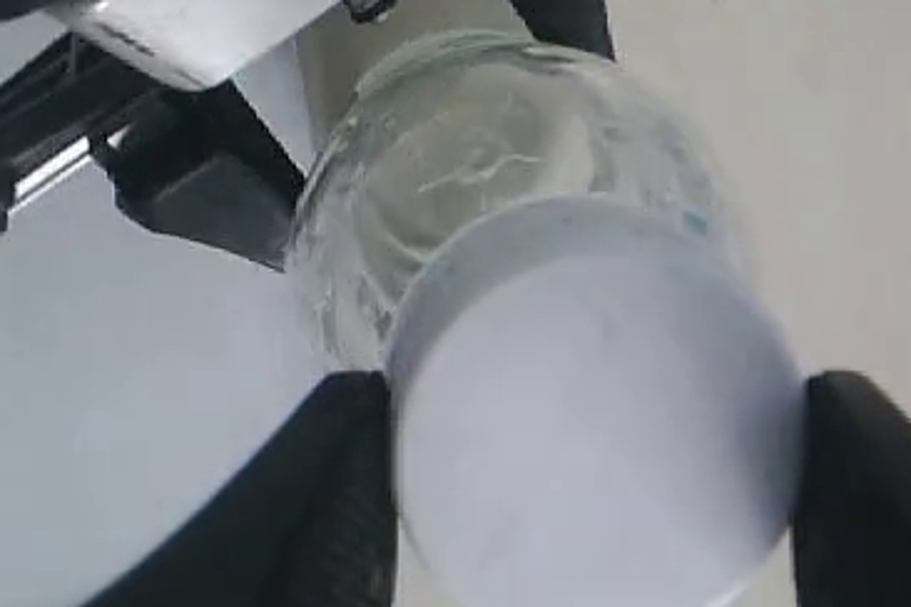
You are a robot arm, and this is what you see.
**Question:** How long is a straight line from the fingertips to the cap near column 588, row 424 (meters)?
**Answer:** 0.018

